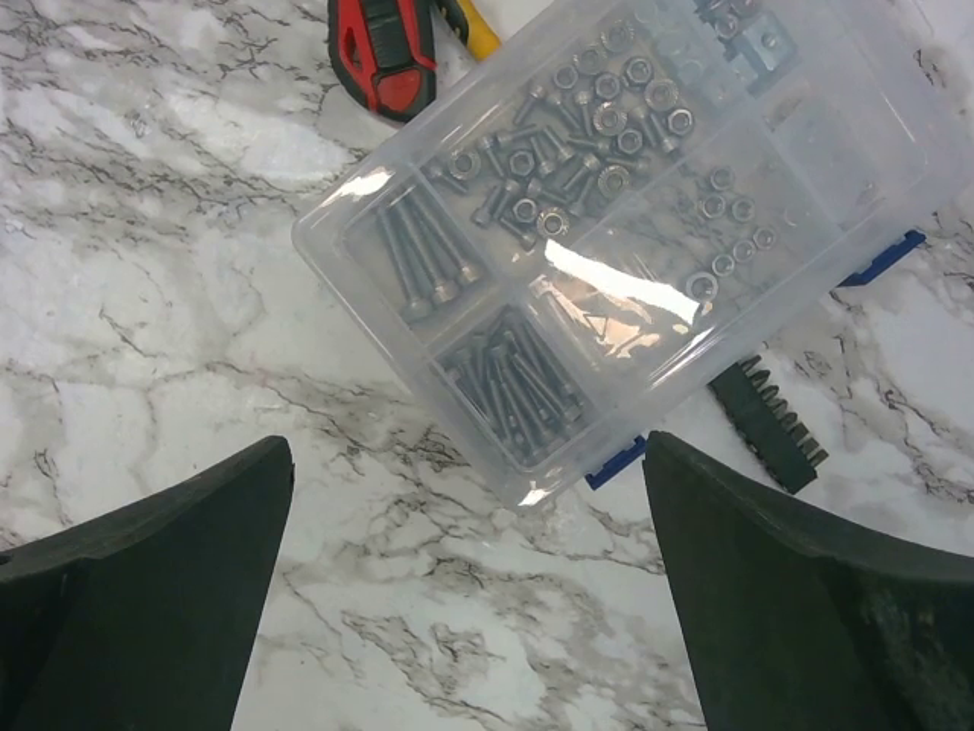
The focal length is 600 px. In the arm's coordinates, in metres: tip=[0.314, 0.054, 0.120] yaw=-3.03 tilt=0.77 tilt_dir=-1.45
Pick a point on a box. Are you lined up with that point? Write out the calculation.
Box: at (661, 174)
Going straight down, the gripper lands at: (478, 394)
Error right in the image ≈ 0.074 m
Error up in the image ≈ 0.087 m
Image right, in the arm's axes = (cos(yaw), sin(yaw)) = (cos(-3.03), sin(-3.03)) = (-0.994, -0.111)
Image up, in the arm's axes = (-sin(yaw), cos(yaw)) = (0.111, -0.994)
Move = error right × image right + error up × image up = 0.074 × (-0.994, -0.111) + 0.087 × (0.111, -0.994) = (-0.064, -0.095) m
New position = tip + move = (0.314, 0.054) + (-0.064, -0.095) = (0.250, -0.041) m
Length of the move = √((-0.064)² + (-0.095)²) = 0.115 m
Lined up (within 0.02 m)? 0.115 ≥ 0.02, so no
